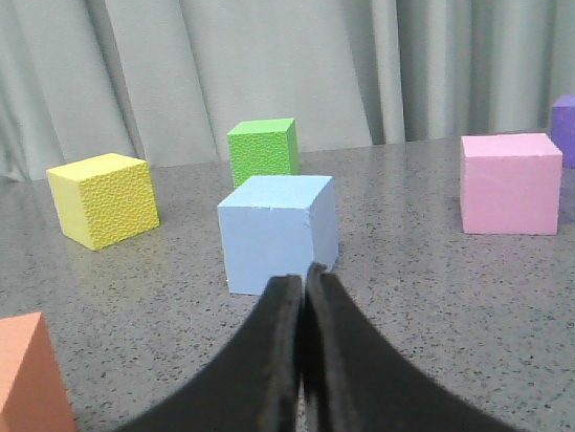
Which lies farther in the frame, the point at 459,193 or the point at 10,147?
the point at 10,147

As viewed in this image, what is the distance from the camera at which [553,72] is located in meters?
0.650

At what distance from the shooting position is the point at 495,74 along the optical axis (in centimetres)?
63.7

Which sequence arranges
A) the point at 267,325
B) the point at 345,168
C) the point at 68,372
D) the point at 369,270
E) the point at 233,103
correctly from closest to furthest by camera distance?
1. the point at 267,325
2. the point at 68,372
3. the point at 369,270
4. the point at 345,168
5. the point at 233,103

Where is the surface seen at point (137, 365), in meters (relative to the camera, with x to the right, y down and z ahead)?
(-0.078, 0.077, 0.276)

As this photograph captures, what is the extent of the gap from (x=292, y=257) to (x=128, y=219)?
7.30 inches

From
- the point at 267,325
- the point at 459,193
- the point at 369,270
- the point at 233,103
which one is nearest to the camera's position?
the point at 267,325

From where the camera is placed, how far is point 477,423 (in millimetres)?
64

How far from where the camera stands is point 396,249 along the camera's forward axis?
0.368m

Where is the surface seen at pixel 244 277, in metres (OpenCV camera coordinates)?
(-0.027, 0.038, 0.326)

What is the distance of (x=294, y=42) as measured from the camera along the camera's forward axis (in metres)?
0.600

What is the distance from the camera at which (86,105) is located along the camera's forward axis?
0.614 m

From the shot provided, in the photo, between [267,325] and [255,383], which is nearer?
[255,383]

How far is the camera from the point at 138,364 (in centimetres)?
27.7

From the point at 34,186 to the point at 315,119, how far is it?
34.9 cm

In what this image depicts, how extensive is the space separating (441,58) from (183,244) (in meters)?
0.404

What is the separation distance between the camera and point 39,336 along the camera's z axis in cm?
20.8

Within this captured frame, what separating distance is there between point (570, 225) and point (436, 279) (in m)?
0.127

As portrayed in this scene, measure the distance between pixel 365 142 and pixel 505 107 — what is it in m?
0.183

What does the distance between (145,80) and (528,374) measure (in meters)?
0.512

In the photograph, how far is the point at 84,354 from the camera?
0.291 meters

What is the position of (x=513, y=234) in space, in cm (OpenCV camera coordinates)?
(16.3, 1.3, 36.8)
